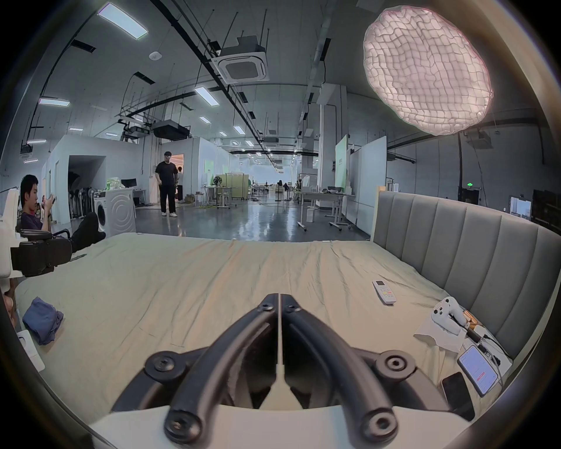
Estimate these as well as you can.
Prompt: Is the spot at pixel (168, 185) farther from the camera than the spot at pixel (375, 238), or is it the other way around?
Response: the spot at pixel (168, 185)

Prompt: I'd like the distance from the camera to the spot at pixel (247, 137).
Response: 6.93 metres

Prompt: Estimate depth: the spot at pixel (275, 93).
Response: 5.22 metres

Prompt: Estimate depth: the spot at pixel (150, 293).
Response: 0.41 metres

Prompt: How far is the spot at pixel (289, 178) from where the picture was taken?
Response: 6.90 metres

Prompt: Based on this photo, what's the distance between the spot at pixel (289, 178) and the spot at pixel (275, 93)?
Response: 3.66 metres

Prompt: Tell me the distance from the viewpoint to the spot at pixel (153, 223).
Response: 3.35 metres

